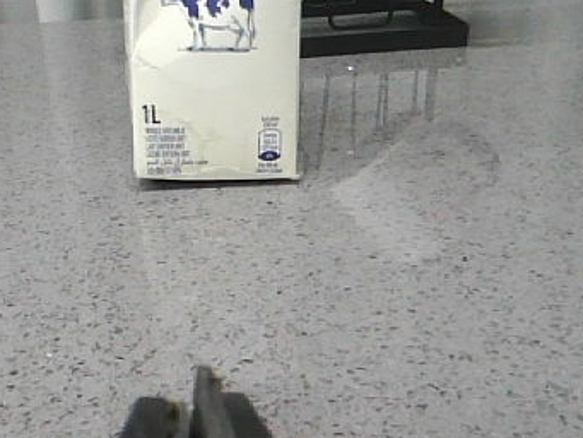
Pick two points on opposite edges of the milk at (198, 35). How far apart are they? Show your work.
Real size: about 7.3 cm
Edges: (125, 35), (300, 35)
Size in the image = 300 - 125 = 175 px
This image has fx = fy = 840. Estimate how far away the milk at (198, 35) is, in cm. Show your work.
Distance from the camera = focal length * real size / size in the image = 840 * 7.3 / 175 = 35.0 cm
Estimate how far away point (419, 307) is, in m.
0.28
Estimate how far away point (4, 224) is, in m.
0.36
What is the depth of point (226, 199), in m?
0.37
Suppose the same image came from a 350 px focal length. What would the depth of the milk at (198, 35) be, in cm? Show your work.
Distance from the camera = focal length * real size / size in the image = 350 * 7.3 / 175 = 14.6 cm
